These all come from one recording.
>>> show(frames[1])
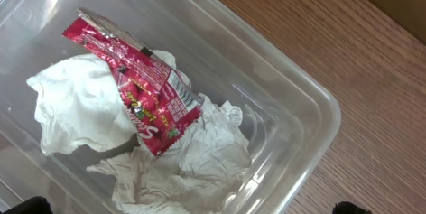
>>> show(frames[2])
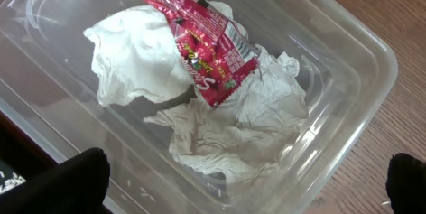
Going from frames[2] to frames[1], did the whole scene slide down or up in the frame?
down
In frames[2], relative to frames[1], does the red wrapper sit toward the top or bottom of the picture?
top
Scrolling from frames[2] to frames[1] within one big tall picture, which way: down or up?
up
